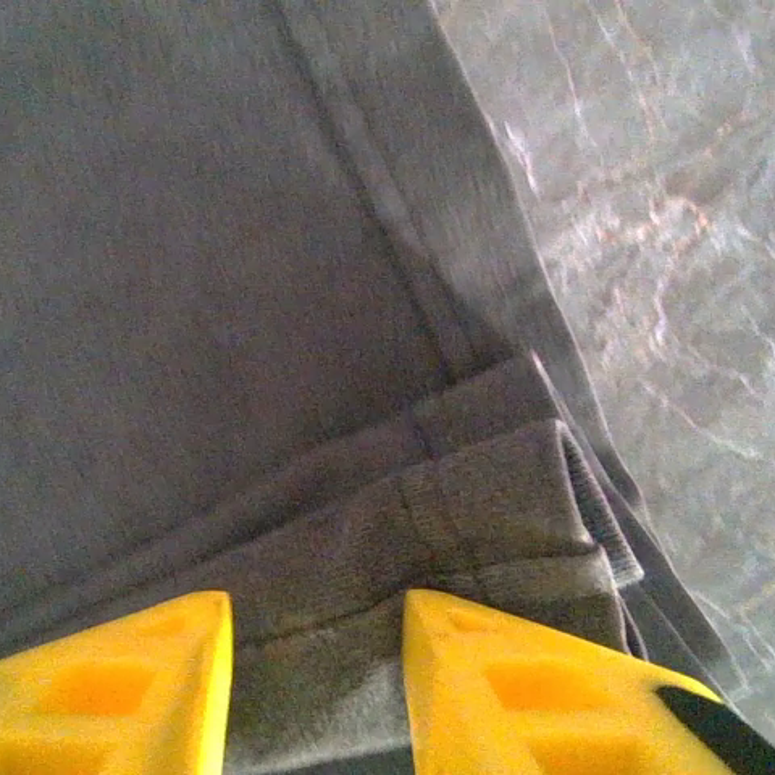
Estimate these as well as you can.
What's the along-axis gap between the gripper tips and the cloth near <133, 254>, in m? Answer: 0.042 m
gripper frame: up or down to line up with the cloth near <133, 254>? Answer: up
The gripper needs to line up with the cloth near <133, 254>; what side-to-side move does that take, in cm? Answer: left: 3.3 cm
